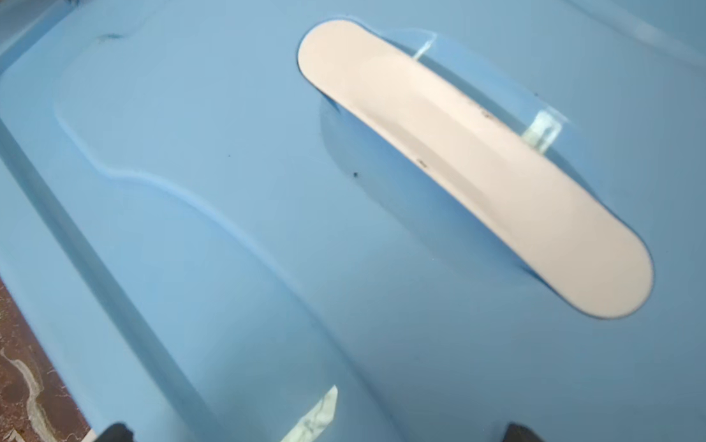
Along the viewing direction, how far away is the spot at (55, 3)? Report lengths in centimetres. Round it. That's 15 cm.
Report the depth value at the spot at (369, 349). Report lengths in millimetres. 113 mm from the camera.
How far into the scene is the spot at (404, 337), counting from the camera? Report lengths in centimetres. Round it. 11 cm or so.
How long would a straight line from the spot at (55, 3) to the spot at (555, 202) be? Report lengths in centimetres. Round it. I get 18 cm.
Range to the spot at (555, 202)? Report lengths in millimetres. Approximately 118 mm.
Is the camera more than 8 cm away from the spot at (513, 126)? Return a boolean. True
